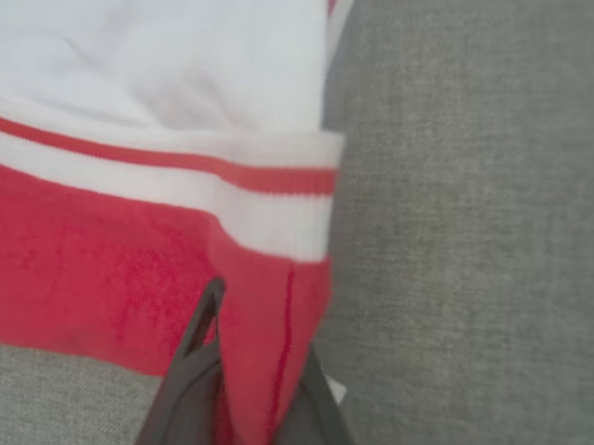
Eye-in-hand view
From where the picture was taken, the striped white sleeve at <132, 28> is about 113 mm away.
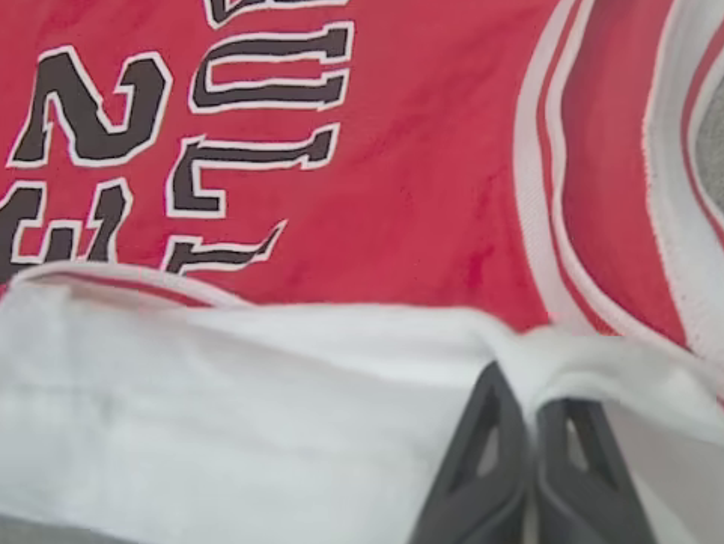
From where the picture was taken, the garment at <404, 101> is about 194 mm away.
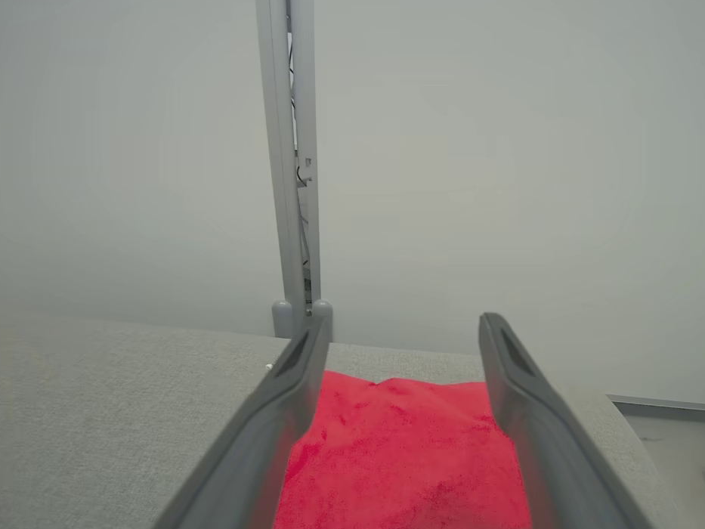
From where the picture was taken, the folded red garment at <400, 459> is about 237 mm away.
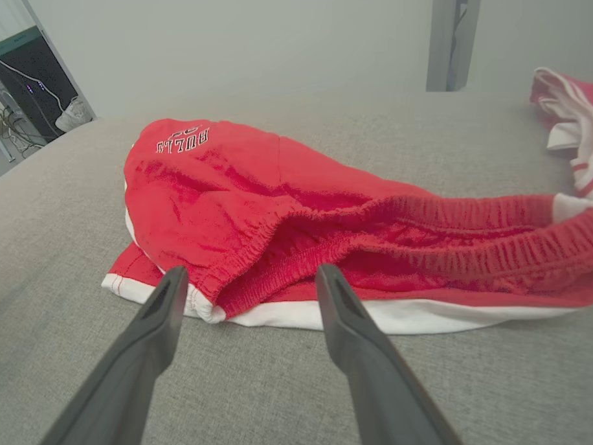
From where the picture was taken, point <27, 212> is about 317 mm away.
